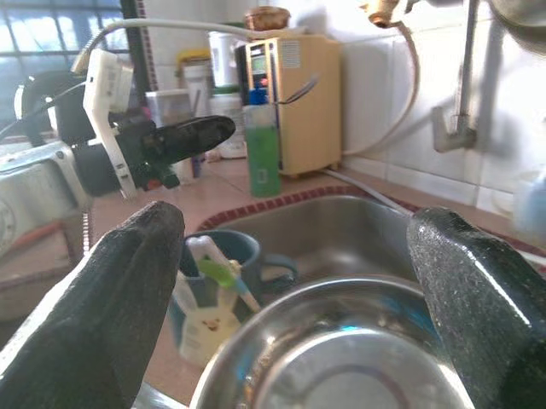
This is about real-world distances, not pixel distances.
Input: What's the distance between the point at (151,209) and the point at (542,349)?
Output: 8.5 cm
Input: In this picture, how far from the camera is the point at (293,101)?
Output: 68.2 cm
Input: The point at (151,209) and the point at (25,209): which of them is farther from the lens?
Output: the point at (25,209)
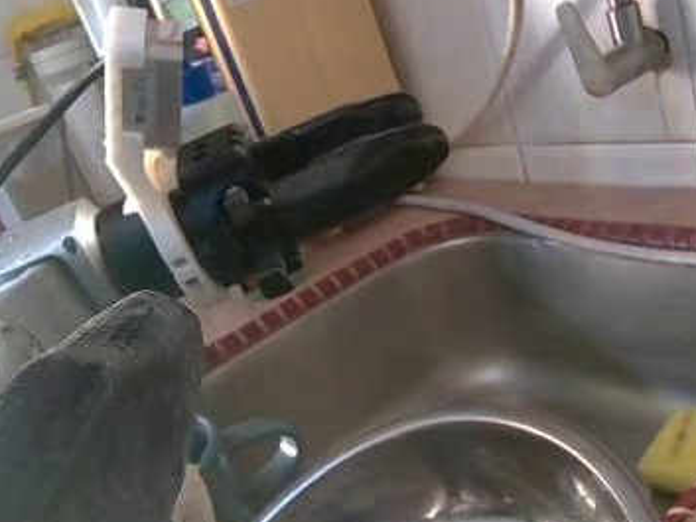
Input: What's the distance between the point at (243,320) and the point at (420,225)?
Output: 18.6 cm
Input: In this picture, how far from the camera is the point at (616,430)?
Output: 60.5 cm
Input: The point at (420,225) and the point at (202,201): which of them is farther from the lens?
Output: the point at (420,225)
